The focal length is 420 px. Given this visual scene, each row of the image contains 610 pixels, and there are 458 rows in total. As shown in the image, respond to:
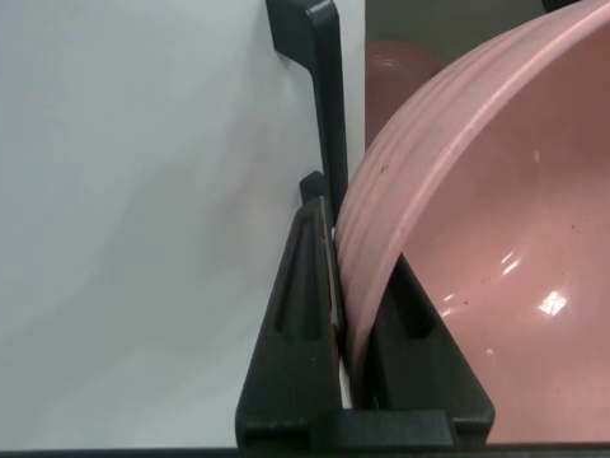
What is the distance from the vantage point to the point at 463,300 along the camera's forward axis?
0.536 ft

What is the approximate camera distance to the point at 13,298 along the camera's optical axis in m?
0.14

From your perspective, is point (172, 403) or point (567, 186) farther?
point (172, 403)

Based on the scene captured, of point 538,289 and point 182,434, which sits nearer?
point 538,289

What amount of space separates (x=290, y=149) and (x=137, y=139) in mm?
71

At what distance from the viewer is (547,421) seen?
143 mm

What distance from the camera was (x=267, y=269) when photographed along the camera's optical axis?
0.24 m

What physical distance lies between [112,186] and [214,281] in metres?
0.08

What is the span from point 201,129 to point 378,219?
94 mm

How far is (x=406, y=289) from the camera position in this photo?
8.7 cm

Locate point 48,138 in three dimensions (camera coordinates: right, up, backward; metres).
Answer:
(-0.073, 0.026, -0.120)

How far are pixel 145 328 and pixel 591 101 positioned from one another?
19.8cm

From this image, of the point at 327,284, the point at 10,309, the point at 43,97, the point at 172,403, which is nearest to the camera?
the point at 327,284

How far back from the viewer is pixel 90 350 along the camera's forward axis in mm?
184

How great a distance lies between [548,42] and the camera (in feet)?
0.23

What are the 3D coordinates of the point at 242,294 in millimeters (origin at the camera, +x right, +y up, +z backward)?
(-36, -38, -239)

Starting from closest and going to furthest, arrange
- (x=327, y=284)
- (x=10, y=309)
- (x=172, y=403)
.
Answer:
1. (x=327, y=284)
2. (x=10, y=309)
3. (x=172, y=403)

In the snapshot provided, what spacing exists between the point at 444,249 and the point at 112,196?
0.392ft

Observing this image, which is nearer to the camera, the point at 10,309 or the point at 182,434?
the point at 10,309

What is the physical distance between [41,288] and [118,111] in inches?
2.75

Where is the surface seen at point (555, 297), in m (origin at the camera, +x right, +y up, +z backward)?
(0.096, -0.026, -0.160)

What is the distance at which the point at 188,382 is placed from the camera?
0.26 meters

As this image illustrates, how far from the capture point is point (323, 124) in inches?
6.31
